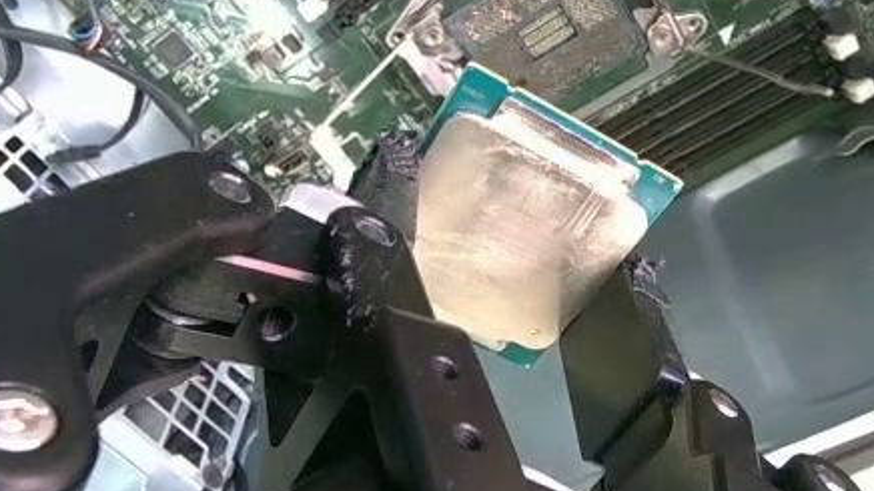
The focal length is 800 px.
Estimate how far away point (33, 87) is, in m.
0.326
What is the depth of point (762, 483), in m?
0.101
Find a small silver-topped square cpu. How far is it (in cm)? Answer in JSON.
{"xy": [530, 241], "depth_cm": 14.6}
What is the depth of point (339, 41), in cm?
29.8
